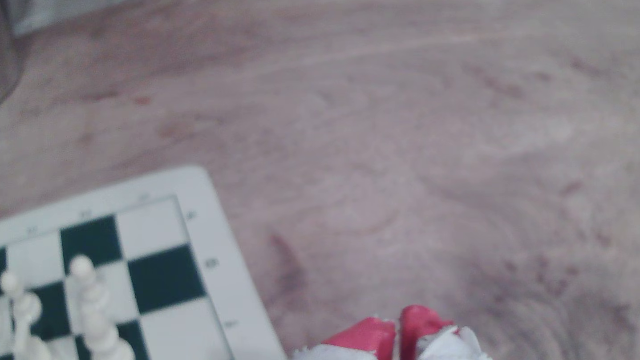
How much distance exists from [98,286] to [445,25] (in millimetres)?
405

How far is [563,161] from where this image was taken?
359 mm

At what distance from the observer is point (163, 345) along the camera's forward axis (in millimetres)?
238

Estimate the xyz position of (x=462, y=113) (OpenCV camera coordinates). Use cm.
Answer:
(10.4, -5.0, 39.4)

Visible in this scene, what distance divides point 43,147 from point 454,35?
0.37 metres

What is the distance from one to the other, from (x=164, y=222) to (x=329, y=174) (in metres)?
0.10

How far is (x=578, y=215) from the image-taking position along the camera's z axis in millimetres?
319

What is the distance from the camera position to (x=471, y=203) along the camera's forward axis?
0.32m

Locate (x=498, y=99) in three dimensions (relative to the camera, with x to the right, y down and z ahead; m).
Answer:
(0.140, -0.066, 0.414)

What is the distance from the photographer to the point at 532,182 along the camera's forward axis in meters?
0.34

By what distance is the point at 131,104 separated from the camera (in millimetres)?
383

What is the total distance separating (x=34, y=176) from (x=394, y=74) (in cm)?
28.4

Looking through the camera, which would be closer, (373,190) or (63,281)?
(63,281)

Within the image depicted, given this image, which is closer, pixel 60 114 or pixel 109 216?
pixel 109 216

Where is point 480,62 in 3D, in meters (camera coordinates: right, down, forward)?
(0.139, -0.105, 0.458)

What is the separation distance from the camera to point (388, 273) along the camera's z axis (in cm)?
27.8

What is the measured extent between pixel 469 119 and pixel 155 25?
0.998 feet

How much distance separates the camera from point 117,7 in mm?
524

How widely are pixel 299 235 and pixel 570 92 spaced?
289 millimetres

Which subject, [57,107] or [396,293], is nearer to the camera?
[396,293]

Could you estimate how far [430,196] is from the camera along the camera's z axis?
0.32 m

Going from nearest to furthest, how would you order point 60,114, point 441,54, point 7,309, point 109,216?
1. point 7,309
2. point 109,216
3. point 60,114
4. point 441,54

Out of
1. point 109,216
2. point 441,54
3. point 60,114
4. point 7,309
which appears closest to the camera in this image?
point 7,309
